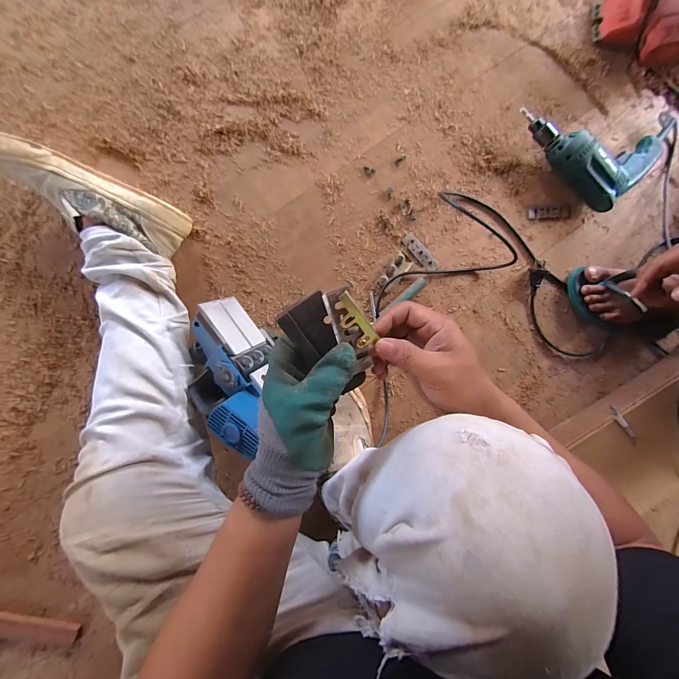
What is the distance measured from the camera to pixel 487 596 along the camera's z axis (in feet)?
0.525

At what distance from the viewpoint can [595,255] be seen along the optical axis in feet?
1.961

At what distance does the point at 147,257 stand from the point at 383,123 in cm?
45.8

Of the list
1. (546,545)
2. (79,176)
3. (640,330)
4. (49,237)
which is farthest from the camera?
(640,330)

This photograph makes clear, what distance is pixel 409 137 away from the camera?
0.567m

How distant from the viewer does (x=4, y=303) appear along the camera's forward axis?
528mm

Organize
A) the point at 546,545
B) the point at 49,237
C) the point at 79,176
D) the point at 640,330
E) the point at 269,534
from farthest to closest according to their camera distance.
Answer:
1. the point at 640,330
2. the point at 49,237
3. the point at 79,176
4. the point at 269,534
5. the point at 546,545

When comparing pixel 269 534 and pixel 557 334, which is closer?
pixel 269 534

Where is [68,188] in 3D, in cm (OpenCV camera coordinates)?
(-36.9, -20.7, 44.6)

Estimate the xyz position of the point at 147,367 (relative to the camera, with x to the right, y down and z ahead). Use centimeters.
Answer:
(-25.4, 3.6, 43.9)

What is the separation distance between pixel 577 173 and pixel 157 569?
0.836 m

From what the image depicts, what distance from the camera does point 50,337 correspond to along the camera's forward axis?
0.534 meters

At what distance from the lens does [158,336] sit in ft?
1.511

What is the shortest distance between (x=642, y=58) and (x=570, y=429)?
681 millimetres

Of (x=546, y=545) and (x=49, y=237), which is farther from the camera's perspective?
(x=49, y=237)

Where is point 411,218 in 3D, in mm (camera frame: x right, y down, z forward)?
(133, -221, 573)

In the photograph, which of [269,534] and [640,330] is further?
[640,330]

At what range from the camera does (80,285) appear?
53.5 cm

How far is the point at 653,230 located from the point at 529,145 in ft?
0.955

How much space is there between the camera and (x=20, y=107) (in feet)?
1.698

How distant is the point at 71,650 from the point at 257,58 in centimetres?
102.1

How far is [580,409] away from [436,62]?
2.279 feet

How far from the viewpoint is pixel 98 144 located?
0.528 metres
